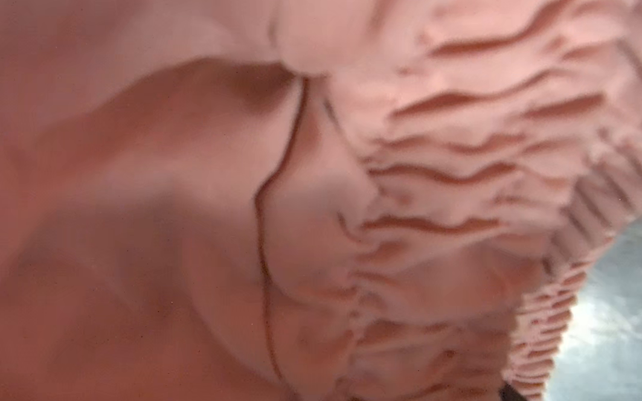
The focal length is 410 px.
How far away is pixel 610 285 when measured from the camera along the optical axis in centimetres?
10.3

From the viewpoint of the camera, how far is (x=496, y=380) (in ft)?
0.227

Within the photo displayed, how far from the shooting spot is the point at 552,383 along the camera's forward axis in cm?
11.0

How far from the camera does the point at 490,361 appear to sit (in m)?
0.068

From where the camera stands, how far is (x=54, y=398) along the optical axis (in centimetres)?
5.5

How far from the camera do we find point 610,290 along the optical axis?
0.103 m

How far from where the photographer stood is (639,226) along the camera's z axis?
0.098m

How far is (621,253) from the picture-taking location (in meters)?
0.100
